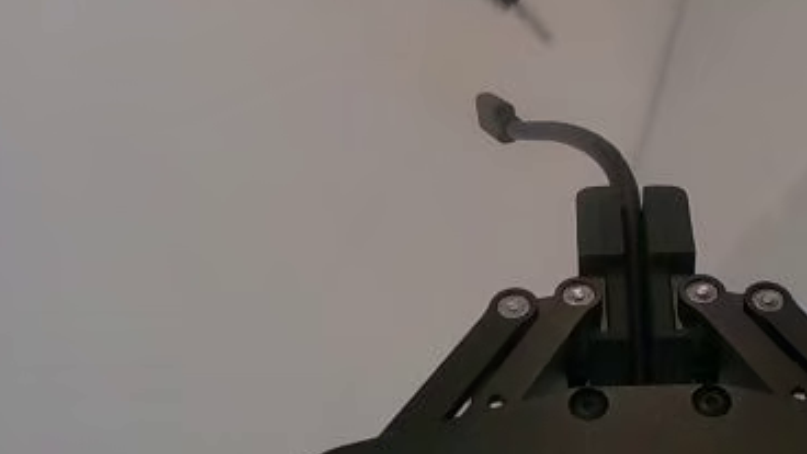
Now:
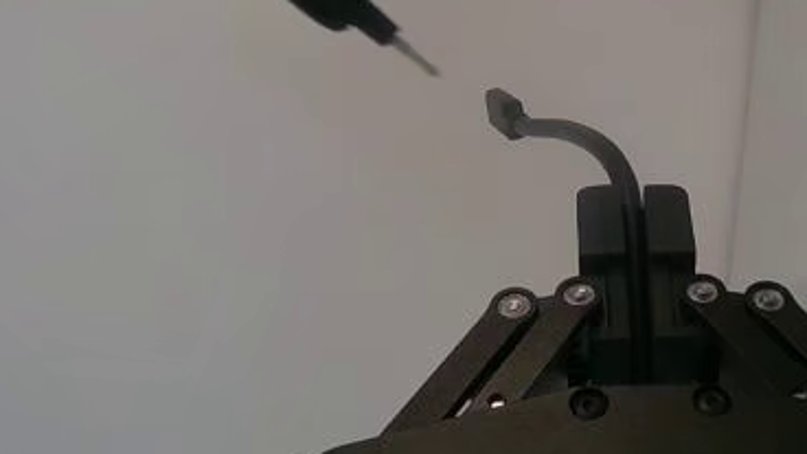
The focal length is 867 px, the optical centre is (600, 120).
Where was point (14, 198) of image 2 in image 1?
out of view
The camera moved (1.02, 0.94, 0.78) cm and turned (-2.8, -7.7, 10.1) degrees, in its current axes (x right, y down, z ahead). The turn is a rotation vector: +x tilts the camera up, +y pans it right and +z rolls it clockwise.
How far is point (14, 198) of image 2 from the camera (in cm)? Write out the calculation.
In image 1: out of view, so can't triangulate
Depth by eye ≈ 51.9 cm
